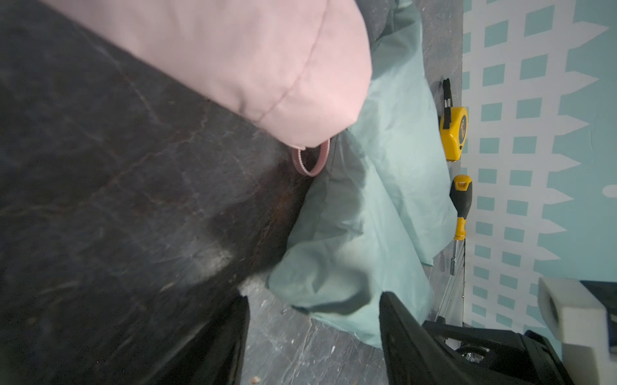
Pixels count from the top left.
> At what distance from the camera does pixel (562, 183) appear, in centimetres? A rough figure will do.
38
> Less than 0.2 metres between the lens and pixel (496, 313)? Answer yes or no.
No
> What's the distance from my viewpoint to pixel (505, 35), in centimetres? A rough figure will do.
36
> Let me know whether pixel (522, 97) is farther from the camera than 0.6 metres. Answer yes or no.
No
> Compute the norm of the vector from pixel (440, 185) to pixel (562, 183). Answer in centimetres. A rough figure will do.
41
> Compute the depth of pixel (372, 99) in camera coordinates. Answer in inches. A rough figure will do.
4
